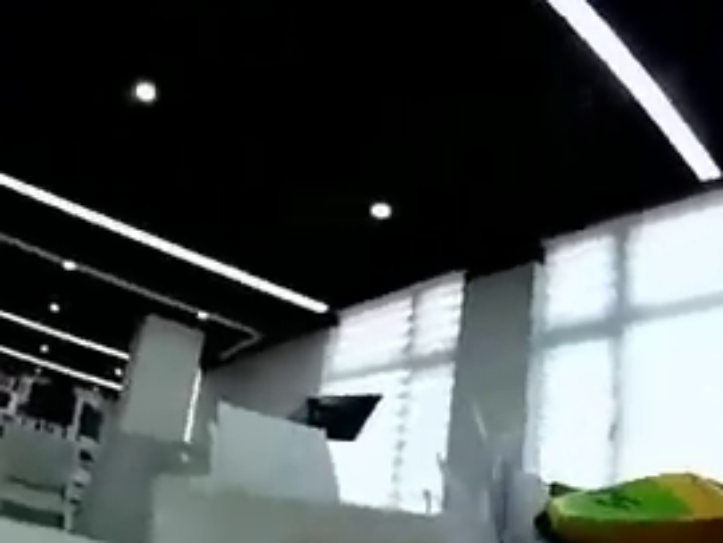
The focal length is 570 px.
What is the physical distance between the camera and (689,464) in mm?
2158

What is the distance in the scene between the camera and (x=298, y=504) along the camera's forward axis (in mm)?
528

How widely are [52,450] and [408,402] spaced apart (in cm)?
248.8

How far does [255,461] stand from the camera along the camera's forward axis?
841mm

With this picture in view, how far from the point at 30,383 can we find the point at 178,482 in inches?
255.61

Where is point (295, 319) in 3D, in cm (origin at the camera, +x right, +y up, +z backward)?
(-66.9, -47.1, -569.0)

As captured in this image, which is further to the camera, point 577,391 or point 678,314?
point 577,391

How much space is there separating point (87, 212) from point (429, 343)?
8.951 feet

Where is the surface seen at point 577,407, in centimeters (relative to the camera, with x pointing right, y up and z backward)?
(116.2, -73.4, -282.9)

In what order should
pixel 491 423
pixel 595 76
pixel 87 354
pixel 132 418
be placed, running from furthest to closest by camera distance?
pixel 87 354, pixel 132 418, pixel 491 423, pixel 595 76

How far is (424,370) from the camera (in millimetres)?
3995

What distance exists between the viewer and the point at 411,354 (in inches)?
165.56

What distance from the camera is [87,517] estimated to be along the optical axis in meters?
1.24

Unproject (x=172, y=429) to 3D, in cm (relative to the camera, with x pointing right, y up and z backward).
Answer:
(-204.2, -155.2, -553.5)

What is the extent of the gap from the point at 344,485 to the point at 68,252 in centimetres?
335.3

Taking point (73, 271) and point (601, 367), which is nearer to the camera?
point (601, 367)

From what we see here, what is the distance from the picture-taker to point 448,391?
3.69 meters

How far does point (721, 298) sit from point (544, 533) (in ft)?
9.27

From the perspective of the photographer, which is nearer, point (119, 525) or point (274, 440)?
point (274, 440)

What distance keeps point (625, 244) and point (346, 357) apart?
2677 mm

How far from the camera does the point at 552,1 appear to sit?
1.76 meters

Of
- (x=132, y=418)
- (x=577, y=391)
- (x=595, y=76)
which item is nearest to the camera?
(x=595, y=76)

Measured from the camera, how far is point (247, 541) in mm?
504
